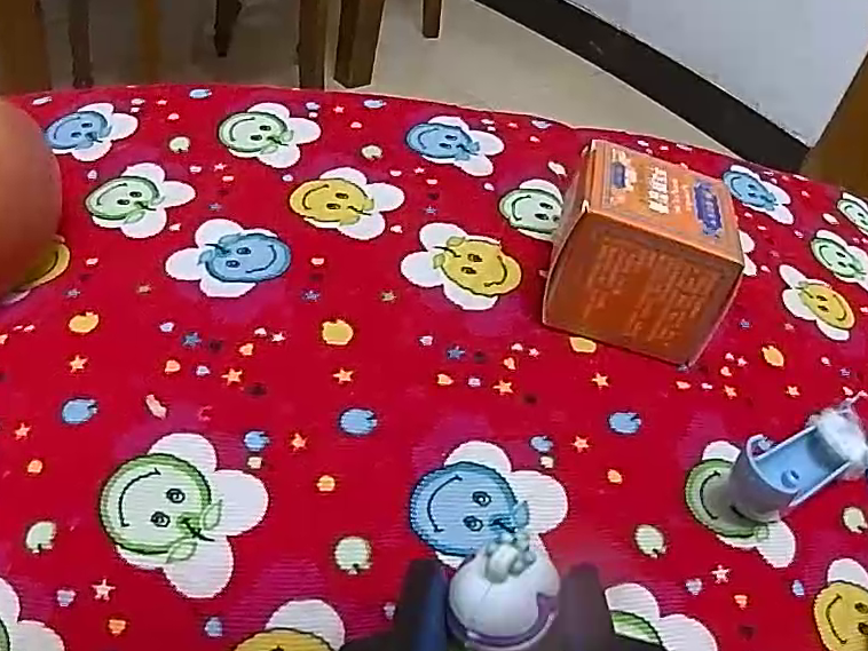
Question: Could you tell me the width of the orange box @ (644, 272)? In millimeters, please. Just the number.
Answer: 52

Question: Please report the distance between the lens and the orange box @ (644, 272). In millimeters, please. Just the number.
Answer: 190

